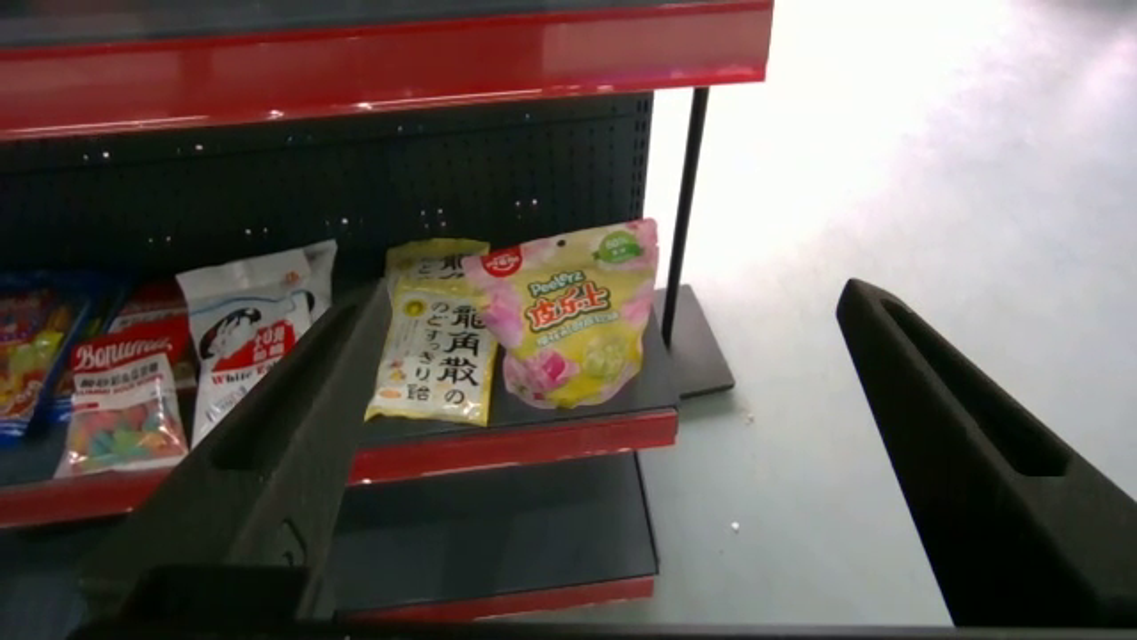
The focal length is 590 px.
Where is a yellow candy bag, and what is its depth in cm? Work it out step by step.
Position in the image: (565, 287)
Edge pixels: (498, 337), (651, 303)
Span in the image = √((651 − 498)² + (337 − 303)²) = 157 px
Physical span ≈ 15.1 cm
Distance = focal length × physical span / span in the image = 590 × 15.1 / 157 = 56.7 cm
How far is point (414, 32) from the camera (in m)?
0.279
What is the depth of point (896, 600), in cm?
100.7
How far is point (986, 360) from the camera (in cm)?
129.0
